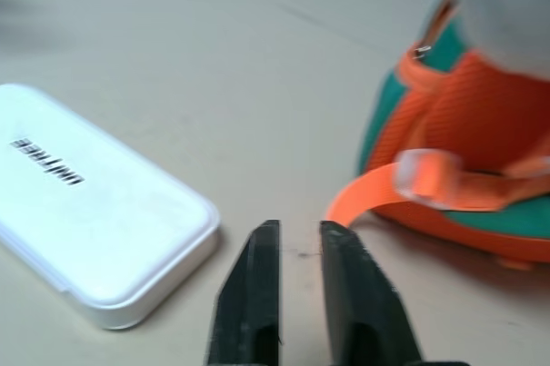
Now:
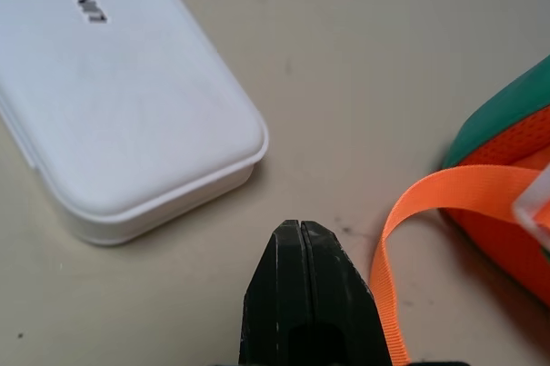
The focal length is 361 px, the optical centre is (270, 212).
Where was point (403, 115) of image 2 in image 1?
[317, 159]
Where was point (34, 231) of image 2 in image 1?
[74, 335]
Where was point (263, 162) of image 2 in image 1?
[221, 229]
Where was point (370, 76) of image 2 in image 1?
[282, 142]
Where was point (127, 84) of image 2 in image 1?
[108, 214]
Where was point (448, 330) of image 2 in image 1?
[412, 297]
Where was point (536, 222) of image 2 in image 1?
[415, 194]
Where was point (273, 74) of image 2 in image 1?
[209, 169]
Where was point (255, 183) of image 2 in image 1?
[222, 247]
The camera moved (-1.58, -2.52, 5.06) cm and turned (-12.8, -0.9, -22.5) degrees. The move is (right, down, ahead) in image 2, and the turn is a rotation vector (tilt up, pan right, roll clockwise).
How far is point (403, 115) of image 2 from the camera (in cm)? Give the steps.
Match in image 1: (317, 159)
Lens distortion: small
Without the rotation = (317, 159) rotated by (12.8, 0.9, 22.5) degrees = (359, 99)
Parallax in x = 359 − 403 = -44 px
Pixels from centre = 359 − 270 = 89 px
Depth = (focal length × move right − pixels from centre × move ahead) / parallax = (361 × (-1.58) − 89 × 5.06) / (-44) = (-570.38 − 450.34) / (-44) = -1020.72 / (-44) = 23.2 cm
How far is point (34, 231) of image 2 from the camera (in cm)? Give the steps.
Match in image 1: (74, 335)
Lens distortion: small
Without the rotation = (74, 335) rotated by (12.8, 0.9, 22.5) degrees = (70, 172)
Parallax in y = 172 − 231 = -59 px
Pixels from centre = 172 − 212 = -40 px
Depth = (focal length × move down − pixels from centre × move ahead) / parallax = (361 × (-2.52) − (-40) × 5.06) / (-59) = (-909.72 − (-202.4)) / (-59) = -707.32 / (-59) = 12.0 cm
